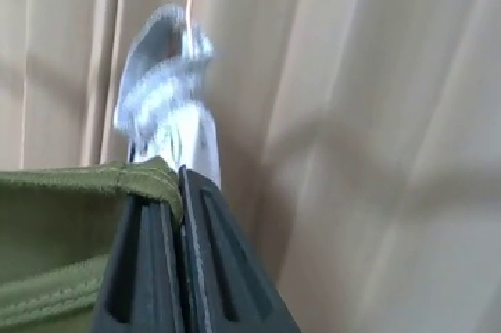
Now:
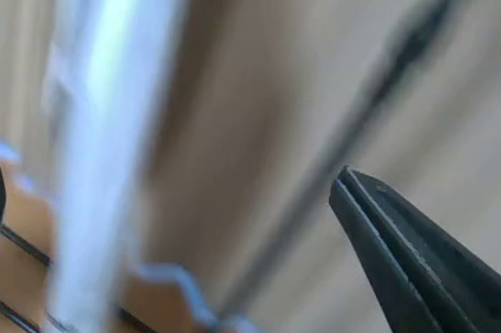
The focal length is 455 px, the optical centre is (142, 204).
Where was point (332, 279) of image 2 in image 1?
out of view
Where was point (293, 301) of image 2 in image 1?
out of view
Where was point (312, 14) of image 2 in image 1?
[354, 297]
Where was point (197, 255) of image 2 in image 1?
out of view
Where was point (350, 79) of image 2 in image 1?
out of view
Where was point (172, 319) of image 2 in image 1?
out of view
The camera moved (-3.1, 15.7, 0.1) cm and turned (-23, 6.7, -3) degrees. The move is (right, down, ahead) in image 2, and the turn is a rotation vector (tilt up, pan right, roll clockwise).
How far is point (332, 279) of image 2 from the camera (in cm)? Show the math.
In image 1: out of view, so can't triangulate
Depth: about 91.7 cm
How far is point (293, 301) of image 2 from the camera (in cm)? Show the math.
In image 1: out of view, so can't triangulate
Depth: about 100.2 cm
